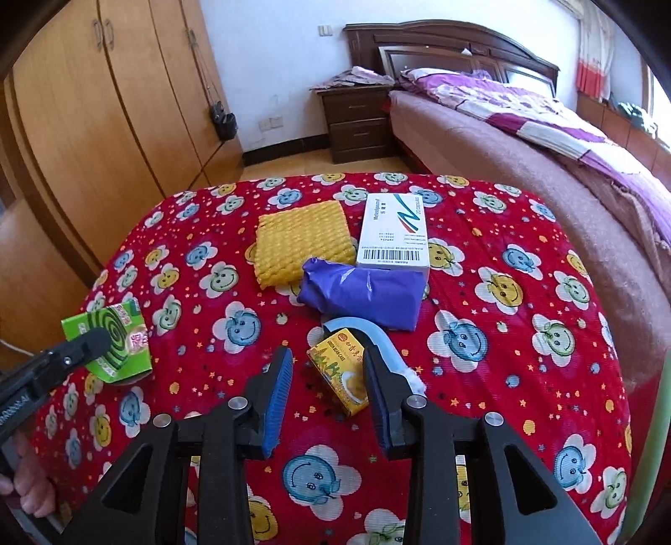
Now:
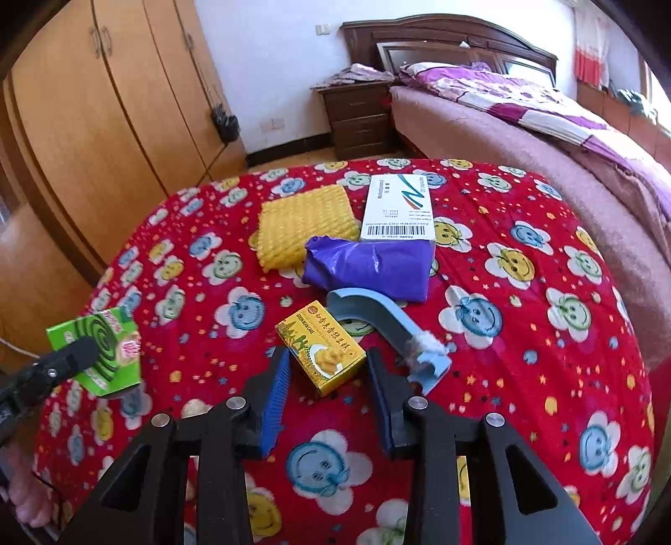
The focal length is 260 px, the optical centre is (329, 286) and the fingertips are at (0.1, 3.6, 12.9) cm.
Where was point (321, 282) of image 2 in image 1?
[315, 304]
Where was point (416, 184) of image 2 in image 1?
[412, 204]
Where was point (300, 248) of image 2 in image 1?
[297, 267]
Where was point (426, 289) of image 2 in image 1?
[416, 316]
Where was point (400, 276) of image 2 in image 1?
[392, 305]
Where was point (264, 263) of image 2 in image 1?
[262, 281]
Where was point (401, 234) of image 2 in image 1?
[396, 260]
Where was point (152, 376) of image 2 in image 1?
[150, 386]
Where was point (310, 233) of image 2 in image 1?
[308, 253]
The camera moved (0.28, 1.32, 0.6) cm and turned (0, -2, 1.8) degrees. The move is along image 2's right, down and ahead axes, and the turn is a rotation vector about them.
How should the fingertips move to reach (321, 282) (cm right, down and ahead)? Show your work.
Same point in image 1: (315, 304)
Lens distortion: small
Without the rotation = (315, 304) rotated by (0, 2, -1.8) degrees = (325, 304)
Parallax in y = 304 - 282 = 22 px
Pixels from centre = 304 - 286 = 18 px
Depth = (focal length × move down - pixels from centre × move ahead) / parallax = (260 × 1.32 - 18 × 0.6) / 22 = (343.2 - 10.8) / 22 = 332.4 / 22 = 15.1 cm
Right of the camera = (x - centre x) × depth / focal length = (321 - 329) × 15.1 / 260 = -0.5 cm
Down from the camera = (y - centre y) × depth / focal length = (282 - 286) × 15.1 / 260 = -0.2 cm
From the fingertips = (right, down, depth) - fingertips = (-0.5, -0.2, 15.1) - (0.1, 3.6, 12.9) = (-0.6, -3.8, 2.2) cm
Between the fingers? no
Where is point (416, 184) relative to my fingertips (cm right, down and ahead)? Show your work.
Same point in image 1: (412, 204)
Lens distortion: too large to triangulate
Depth by eye ≈ 19.1 cm
Right of the camera ≈ 7.0 cm
Down from the camera ≈ -8.3 cm
From the fingertips = (right, down, depth) - fingertips = (7.0, -8.3, 19.1) - (0.1, 3.6, 12.9) = (6.9, -11.9, 6.2) cm
Between the fingers? no
